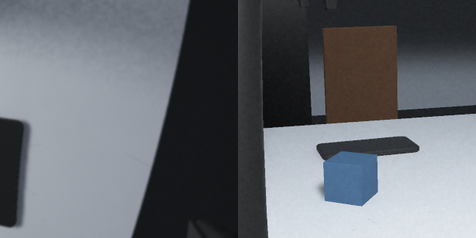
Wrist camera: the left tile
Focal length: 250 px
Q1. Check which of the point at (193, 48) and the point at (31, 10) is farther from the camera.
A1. point at (193, 48)

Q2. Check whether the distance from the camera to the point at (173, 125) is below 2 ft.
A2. Nope

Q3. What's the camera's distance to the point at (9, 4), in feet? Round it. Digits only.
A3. 1

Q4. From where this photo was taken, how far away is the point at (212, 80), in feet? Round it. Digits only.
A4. 4

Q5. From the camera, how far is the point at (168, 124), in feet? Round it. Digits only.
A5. 4

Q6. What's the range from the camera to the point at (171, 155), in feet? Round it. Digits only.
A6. 4

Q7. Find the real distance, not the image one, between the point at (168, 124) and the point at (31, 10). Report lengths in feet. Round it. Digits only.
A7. 3

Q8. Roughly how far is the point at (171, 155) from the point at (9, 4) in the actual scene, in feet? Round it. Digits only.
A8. 4

